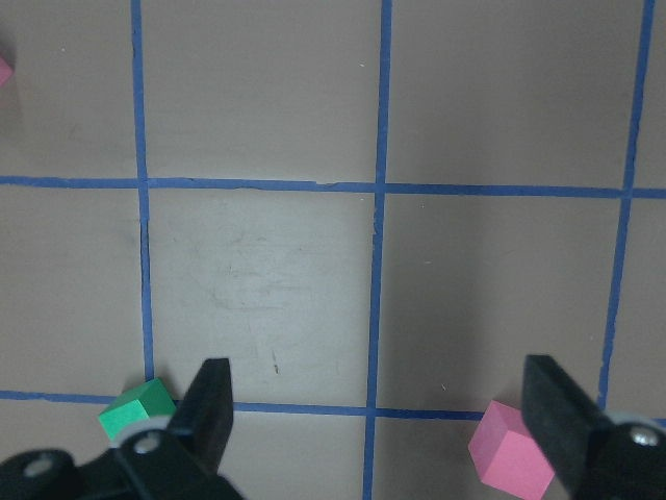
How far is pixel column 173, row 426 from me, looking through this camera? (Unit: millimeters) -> 109
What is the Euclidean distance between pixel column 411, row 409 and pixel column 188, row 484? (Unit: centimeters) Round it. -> 47
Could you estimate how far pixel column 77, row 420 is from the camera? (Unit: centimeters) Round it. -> 54
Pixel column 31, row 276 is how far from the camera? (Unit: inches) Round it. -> 20
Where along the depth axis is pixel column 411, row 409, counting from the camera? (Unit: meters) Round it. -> 0.52
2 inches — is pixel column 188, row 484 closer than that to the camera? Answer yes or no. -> No.
